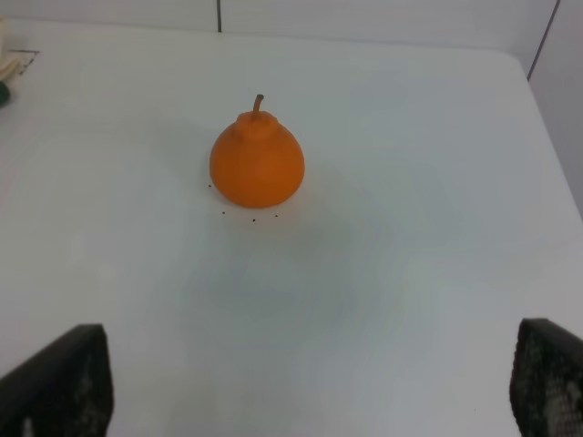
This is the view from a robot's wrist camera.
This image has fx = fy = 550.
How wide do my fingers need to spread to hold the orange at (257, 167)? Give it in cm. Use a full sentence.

The orange at (257, 167) is roughly 7.8 cm across.

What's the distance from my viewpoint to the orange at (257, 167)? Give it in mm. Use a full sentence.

In camera coordinates, the orange at (257, 167) has a depth of 429 mm.

